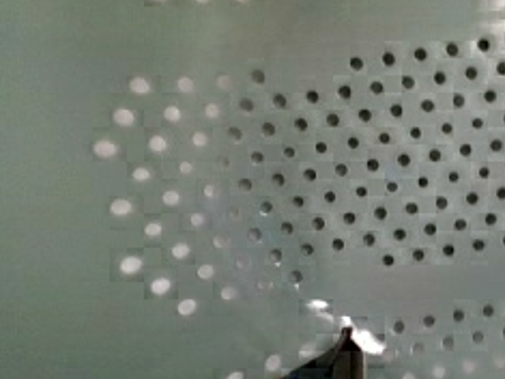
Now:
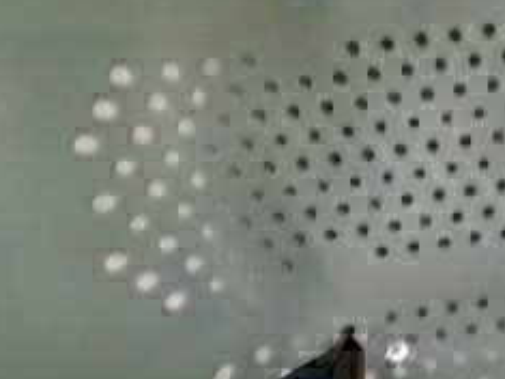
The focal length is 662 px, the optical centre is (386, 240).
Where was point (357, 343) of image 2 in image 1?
moved
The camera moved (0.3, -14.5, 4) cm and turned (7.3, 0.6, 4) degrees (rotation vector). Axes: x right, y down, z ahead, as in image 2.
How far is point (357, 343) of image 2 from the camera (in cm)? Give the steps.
In image 1: it moved, so can't triangulate
Depth by eye: about 16.1 cm
